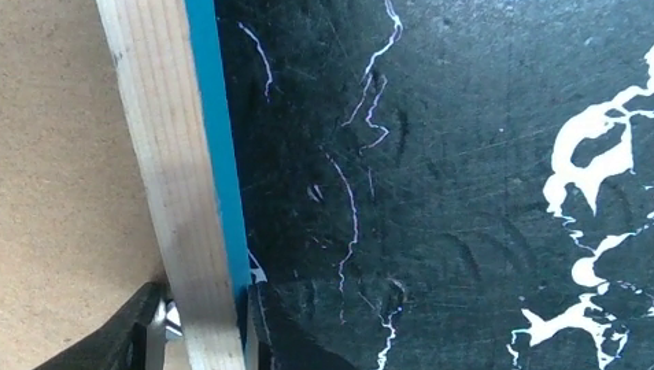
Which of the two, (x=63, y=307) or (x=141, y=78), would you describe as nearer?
(x=141, y=78)

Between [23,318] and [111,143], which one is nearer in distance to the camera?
[111,143]

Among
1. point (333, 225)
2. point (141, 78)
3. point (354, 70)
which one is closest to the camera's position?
point (141, 78)

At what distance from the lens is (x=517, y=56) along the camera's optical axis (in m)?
0.119

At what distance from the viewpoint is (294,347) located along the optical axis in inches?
3.82

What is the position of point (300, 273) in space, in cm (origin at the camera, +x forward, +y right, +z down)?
(15.3, -0.7, 2.3)

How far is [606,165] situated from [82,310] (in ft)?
0.426

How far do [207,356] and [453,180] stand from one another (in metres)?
0.072

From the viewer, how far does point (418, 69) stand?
0.120m

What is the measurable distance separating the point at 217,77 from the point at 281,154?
0.026 metres

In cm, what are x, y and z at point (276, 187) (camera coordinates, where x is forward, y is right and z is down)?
(13.7, -1.2, 0.1)

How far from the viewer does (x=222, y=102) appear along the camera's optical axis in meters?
0.117

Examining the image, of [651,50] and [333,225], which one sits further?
[333,225]

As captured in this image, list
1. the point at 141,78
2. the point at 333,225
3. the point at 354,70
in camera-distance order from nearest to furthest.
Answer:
the point at 141,78
the point at 354,70
the point at 333,225

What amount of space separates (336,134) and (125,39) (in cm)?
5.0

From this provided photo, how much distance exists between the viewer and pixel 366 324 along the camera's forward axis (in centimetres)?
16.4

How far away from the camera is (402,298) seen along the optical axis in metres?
0.158

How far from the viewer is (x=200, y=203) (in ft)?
0.380

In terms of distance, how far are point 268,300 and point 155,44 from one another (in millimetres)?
58

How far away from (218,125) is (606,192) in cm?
8.4

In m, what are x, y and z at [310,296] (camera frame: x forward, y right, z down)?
(0.158, -0.005, 0.030)

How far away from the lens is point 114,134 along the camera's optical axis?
120mm

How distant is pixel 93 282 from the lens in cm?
14.6
